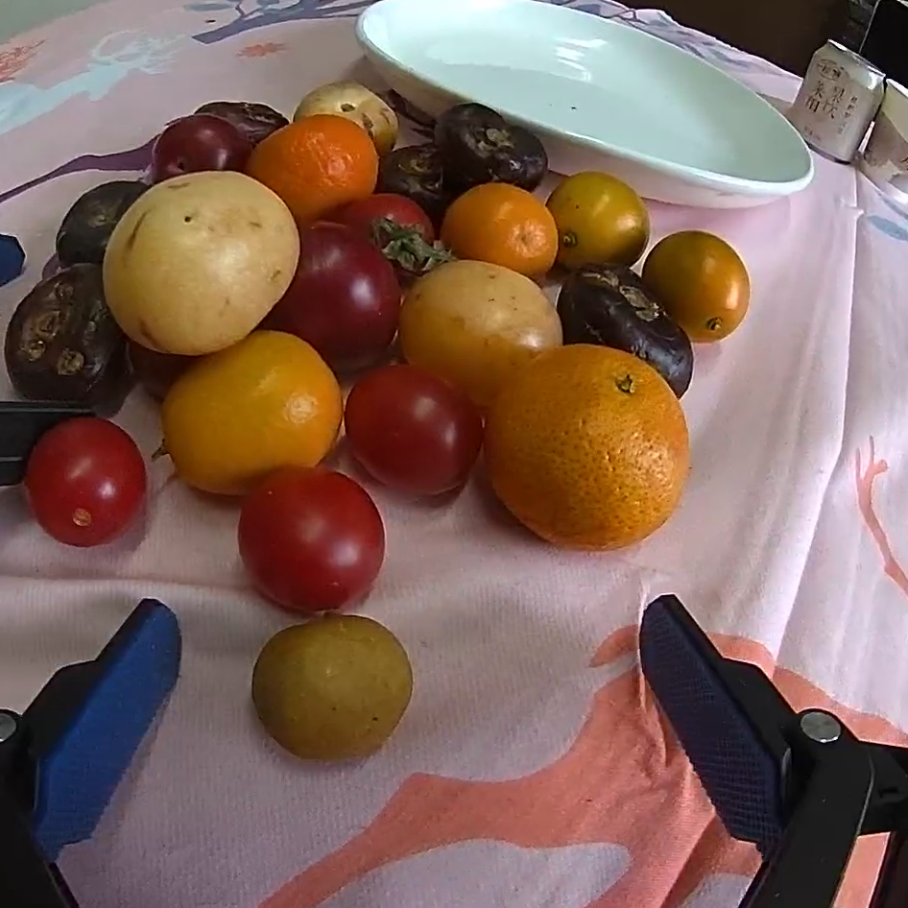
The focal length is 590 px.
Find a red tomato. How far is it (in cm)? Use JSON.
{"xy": [309, 528], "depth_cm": 10.8}
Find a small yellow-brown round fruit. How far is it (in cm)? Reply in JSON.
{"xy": [330, 680], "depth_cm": 9.2}
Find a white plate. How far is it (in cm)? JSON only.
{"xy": [608, 94], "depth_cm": 29.6}
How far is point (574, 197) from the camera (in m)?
0.176
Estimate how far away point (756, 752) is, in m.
0.063
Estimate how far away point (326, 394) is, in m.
0.125
